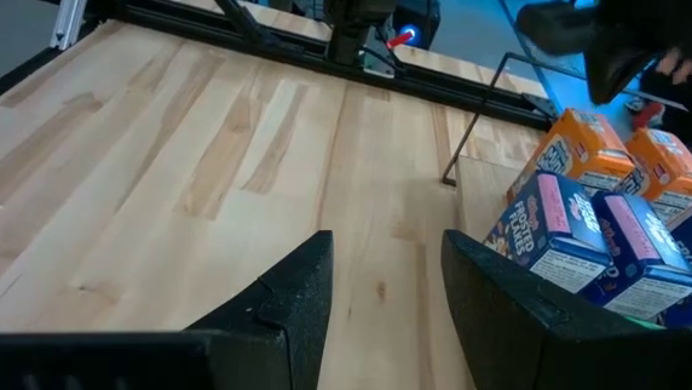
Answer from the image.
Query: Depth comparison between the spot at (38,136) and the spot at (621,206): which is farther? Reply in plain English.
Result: The spot at (38,136) is further.
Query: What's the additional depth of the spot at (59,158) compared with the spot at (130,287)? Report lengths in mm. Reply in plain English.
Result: It's 76 mm farther away.
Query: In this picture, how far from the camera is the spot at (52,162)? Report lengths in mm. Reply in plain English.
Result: Close to 400 mm.
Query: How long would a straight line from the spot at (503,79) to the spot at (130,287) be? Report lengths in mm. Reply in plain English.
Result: About 686 mm apart.
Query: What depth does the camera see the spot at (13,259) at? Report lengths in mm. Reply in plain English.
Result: 326 mm or so.
